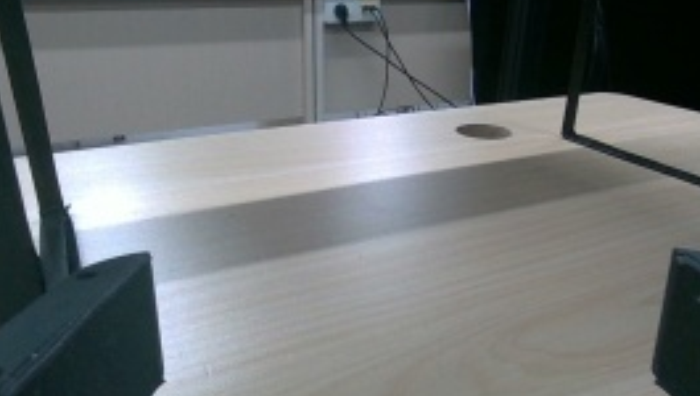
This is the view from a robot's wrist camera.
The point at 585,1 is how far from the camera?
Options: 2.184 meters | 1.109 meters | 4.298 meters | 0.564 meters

0.564 meters

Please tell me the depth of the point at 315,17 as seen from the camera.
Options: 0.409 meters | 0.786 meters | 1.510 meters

1.510 meters

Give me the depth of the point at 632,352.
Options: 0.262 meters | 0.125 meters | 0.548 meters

0.262 meters

